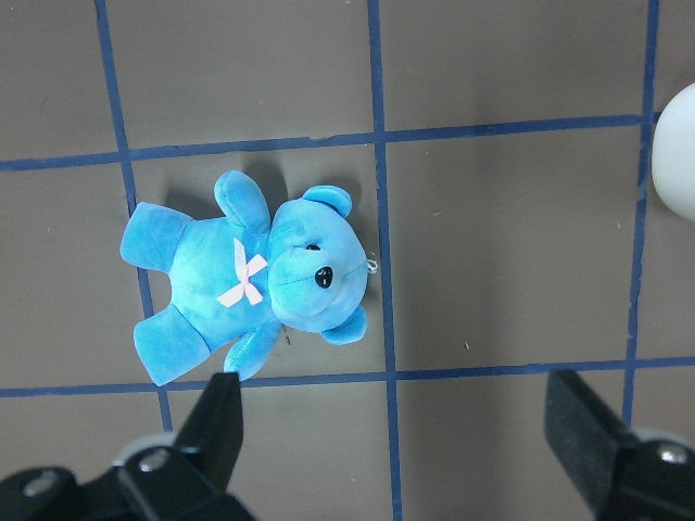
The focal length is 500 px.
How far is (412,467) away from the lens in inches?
20.02

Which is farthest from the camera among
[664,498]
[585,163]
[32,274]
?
[32,274]

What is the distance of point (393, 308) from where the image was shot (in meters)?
0.48

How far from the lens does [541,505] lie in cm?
51.1

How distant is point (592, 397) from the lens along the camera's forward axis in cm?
12.3

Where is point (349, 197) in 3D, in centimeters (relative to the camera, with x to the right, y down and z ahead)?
(-0.3, -5.6, 44.6)

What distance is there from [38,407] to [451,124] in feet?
1.62

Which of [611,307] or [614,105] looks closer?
[614,105]

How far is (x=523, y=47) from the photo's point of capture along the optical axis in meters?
0.44

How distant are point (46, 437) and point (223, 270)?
0.945 ft

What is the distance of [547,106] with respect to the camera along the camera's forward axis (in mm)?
445

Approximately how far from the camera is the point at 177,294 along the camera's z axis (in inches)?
16.88

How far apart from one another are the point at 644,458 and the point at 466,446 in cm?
43.1

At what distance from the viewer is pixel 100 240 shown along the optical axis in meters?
0.48

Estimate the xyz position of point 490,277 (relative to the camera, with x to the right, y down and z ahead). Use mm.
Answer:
(130, 17, 473)

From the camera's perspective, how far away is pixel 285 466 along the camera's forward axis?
1.681 feet

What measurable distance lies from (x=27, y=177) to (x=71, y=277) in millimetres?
102

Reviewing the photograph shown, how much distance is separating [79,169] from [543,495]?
555mm

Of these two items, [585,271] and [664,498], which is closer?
[664,498]

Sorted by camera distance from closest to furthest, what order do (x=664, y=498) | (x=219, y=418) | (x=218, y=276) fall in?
(x=664, y=498) → (x=219, y=418) → (x=218, y=276)

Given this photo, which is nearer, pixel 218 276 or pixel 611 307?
pixel 218 276

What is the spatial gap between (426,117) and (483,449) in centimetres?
32.9

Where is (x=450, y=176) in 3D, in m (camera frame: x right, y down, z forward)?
(0.089, -0.076, 0.458)
